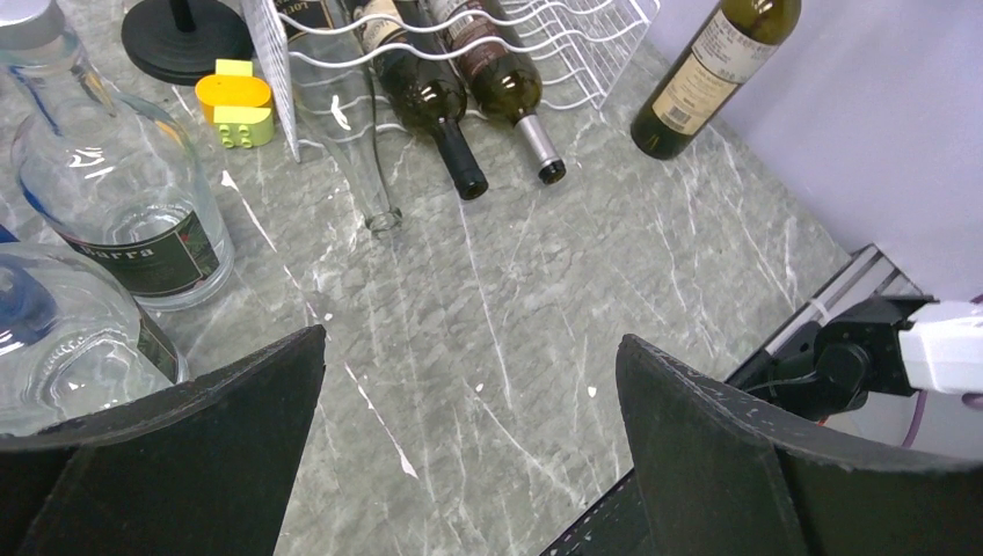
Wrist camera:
### In a straight line, is the silver cap near 29,35 within 20 inches of where the gripper's fingertips are? Yes or no?
yes

### Judging by depth from the camera, is the dark label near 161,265 farther or closer than the silver cap near 29,35?
farther

### In the photo, does the dark label sit to the right or to the left of the fingertips?
left

### Which vertical direction in the image is the silver cap near 29,35 from the dark label? Answer up or down.
up

